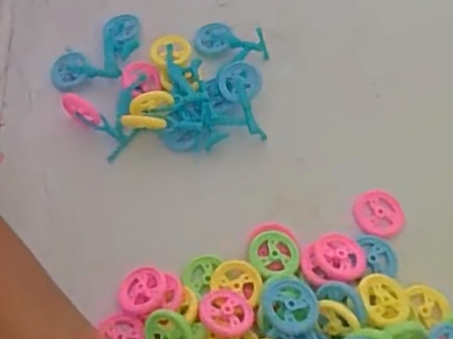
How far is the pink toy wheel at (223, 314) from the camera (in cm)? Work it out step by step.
Opposite edges: (198, 314), (254, 314)
Physical span ≈ 3.1 cm
Apparent span = 254 - 198 = 56 px
Focal length ≈ 610 px
Distance from the camera = focal length · physical span / apparent span = 610 · 3.1 / 56 = 33.8 cm
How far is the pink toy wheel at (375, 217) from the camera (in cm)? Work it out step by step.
Opposite edges: (352, 214), (404, 214)
Physical span ≈ 3.2 cm
Apparent span = 404 - 352 = 52 px
Distance from the camera = focal length · physical span / apparent span = 610 · 3.2 / 52 = 37.5 cm
